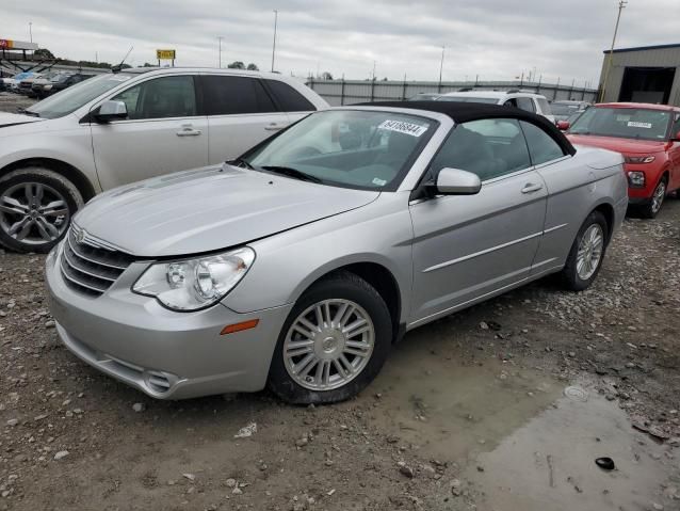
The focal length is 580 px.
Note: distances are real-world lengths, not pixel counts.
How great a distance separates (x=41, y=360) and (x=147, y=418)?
100cm

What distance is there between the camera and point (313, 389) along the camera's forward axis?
311cm

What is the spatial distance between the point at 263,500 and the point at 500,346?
7.24 feet

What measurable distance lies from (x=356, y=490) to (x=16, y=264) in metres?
3.98

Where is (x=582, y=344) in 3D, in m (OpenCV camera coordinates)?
(1.74, 0.63, 4.18)

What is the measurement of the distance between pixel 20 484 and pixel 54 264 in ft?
4.11

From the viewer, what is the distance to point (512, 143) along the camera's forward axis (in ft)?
14.0

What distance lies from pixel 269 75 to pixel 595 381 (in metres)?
4.87

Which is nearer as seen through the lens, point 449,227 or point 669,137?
point 449,227

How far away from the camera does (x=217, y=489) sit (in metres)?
2.53

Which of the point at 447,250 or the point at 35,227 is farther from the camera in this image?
the point at 35,227

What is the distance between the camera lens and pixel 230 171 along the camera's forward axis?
398 centimetres

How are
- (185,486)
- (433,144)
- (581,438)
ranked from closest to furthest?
(185,486) → (581,438) → (433,144)

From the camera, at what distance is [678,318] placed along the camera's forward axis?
475 cm

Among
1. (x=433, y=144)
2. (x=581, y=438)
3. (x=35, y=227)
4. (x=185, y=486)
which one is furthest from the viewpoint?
(x=35, y=227)

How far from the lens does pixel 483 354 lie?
3937 mm

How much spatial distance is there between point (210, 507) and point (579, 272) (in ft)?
12.4

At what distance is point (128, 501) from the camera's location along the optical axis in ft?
7.98

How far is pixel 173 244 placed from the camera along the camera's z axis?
2.73 m

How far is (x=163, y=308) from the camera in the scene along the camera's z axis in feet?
8.64

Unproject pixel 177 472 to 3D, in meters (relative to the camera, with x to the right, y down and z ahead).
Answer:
(-0.73, 0.97, 2.62)

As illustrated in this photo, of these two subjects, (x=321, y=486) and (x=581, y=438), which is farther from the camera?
(x=581, y=438)

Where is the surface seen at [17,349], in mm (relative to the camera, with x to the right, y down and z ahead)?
(-2018, 587, 3652)
